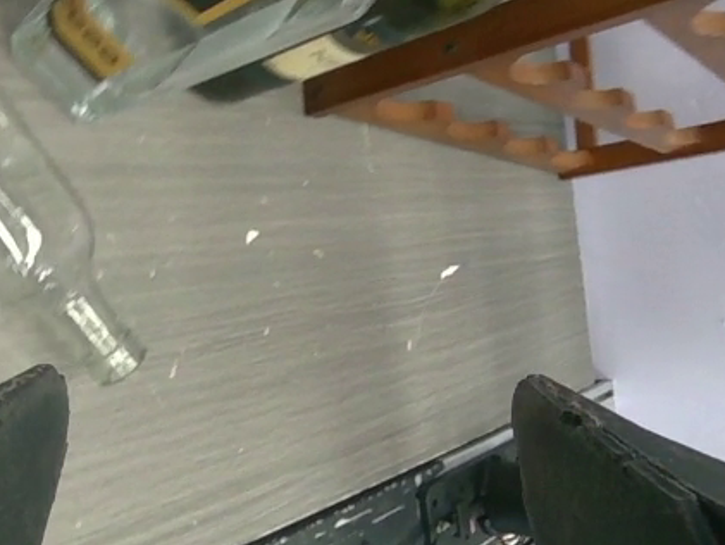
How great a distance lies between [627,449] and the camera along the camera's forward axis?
98 mm

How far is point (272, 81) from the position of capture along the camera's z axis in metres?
0.43

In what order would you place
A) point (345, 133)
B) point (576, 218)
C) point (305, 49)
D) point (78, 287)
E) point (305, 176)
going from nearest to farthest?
point (78, 287), point (305, 49), point (305, 176), point (345, 133), point (576, 218)

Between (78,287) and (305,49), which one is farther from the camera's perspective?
(305,49)

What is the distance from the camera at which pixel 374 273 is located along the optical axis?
1.903ft

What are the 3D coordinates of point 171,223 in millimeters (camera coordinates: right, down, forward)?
(-114, -29, 434)

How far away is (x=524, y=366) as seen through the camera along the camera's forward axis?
75.5cm

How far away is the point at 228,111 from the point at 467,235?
0.29 metres

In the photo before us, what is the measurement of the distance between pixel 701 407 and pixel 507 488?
13.20 inches

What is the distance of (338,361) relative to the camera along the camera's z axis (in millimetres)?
538

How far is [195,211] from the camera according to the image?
1.471 feet

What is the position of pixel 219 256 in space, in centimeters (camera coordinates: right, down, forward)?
(-9.0, -1.0, 46.0)

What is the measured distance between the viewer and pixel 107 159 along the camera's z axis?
40.4 cm

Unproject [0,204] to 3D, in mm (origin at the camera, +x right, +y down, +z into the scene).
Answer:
(-167, -32, 330)

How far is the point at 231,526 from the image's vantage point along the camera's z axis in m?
0.45

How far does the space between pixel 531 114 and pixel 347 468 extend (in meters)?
0.46

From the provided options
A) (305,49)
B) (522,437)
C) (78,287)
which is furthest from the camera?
(305,49)

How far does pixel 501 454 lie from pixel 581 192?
1.210 ft

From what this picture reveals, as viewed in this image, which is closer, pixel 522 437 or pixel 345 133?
pixel 522 437

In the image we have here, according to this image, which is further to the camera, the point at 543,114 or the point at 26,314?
the point at 543,114

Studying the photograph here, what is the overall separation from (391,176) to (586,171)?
0.32 metres

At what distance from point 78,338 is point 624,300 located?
70.3cm

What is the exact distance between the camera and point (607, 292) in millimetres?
907
